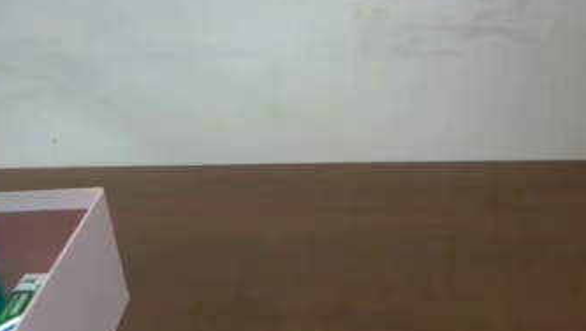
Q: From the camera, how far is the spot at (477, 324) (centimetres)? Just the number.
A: 37.6
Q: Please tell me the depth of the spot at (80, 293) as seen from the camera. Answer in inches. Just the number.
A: 12.8
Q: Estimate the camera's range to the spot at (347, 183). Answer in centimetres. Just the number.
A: 58.6
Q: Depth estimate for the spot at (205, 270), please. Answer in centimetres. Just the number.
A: 45.0
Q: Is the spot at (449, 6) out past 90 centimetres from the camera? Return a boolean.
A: False
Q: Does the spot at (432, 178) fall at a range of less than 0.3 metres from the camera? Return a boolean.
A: False
